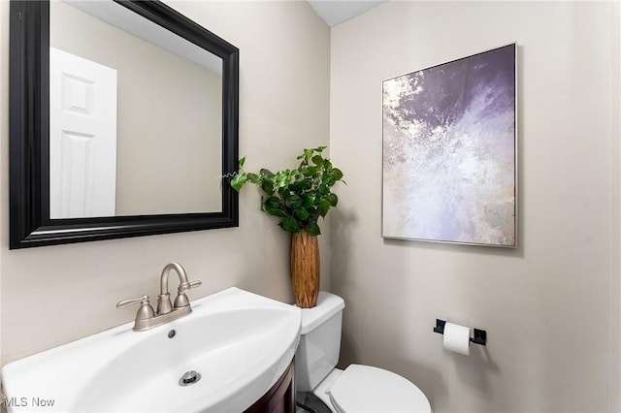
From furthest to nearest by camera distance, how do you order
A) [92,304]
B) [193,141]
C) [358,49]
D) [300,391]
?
[358,49]
[300,391]
[193,141]
[92,304]

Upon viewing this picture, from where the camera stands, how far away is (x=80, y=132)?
0.72 m

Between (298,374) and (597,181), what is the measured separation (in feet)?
4.58

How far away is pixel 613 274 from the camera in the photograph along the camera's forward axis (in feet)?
3.17

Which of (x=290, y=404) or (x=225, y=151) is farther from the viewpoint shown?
(x=225, y=151)

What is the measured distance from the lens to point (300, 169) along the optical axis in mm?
1257

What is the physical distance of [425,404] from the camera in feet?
3.46

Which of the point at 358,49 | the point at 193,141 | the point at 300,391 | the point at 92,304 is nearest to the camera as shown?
the point at 92,304

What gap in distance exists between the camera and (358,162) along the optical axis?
5.11 ft

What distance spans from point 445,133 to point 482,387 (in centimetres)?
119

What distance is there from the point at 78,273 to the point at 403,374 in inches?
59.2

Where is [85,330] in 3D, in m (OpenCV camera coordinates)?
(-0.61, 0.33, 0.71)

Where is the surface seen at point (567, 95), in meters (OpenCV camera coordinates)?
(1.00, -0.43, 1.03)

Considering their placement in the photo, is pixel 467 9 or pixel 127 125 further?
pixel 467 9

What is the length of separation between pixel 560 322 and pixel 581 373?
193 millimetres

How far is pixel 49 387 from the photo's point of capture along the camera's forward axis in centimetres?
53

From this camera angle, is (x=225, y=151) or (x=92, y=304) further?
(x=225, y=151)

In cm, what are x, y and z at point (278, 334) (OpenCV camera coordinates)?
(-9, 37, 76)

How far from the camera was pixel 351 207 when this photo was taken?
62.5 inches

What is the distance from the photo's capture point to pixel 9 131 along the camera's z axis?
1.98ft

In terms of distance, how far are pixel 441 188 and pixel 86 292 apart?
139cm

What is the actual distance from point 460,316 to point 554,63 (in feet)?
3.74

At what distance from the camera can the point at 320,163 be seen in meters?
1.25
